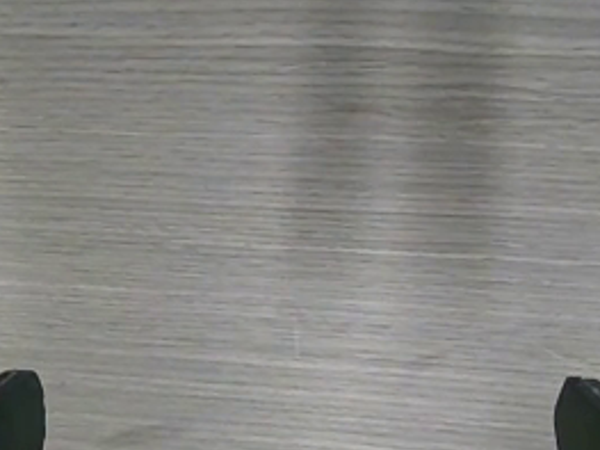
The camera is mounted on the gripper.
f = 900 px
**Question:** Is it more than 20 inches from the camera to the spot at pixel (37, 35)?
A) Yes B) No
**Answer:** B)

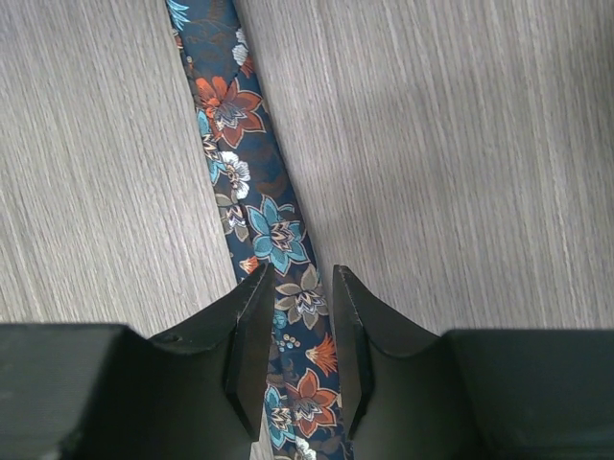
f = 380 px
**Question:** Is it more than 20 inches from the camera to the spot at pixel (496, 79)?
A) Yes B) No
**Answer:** B)

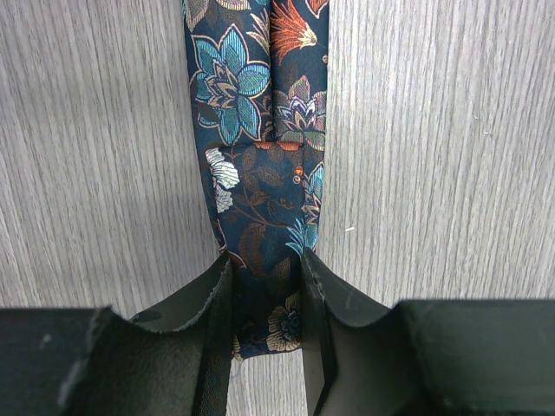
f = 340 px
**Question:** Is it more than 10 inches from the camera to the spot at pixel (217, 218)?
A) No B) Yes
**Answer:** A)

